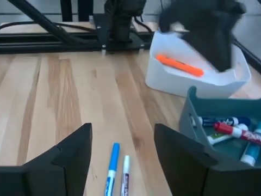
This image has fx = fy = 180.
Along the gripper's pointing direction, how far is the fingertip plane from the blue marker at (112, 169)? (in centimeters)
Approximately 11.7 centimeters.
